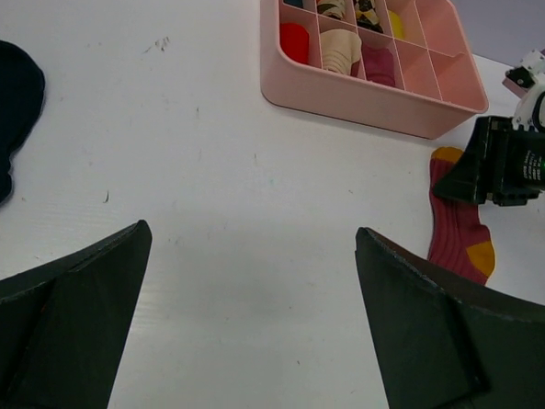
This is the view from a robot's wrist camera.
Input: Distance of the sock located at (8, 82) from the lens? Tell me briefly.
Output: Maybe 34.9 cm.
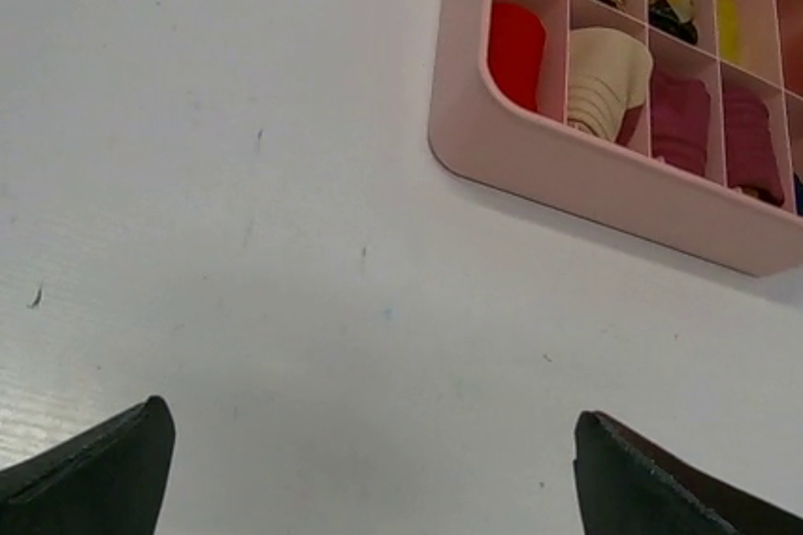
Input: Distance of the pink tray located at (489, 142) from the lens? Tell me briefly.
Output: Maybe 41.6 cm.
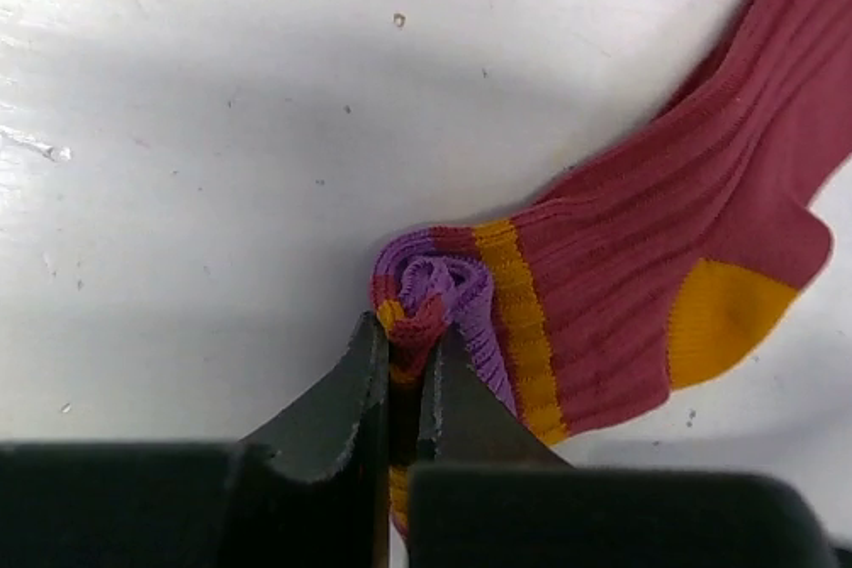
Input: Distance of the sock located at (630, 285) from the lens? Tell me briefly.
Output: Maybe 18.4 cm.
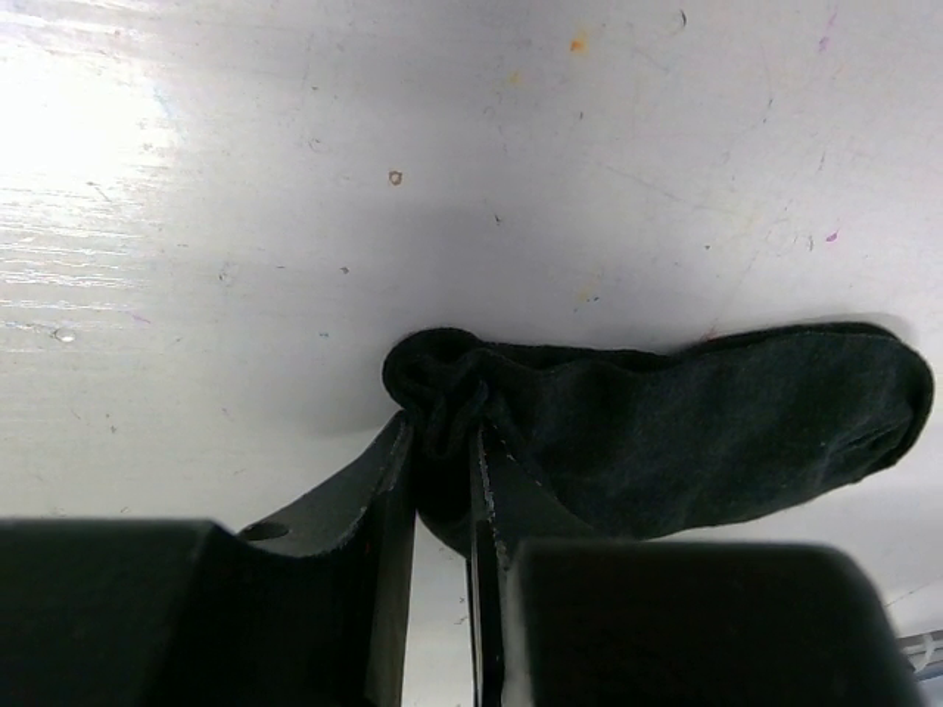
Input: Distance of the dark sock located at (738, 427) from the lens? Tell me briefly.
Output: Maybe 18.9 cm.
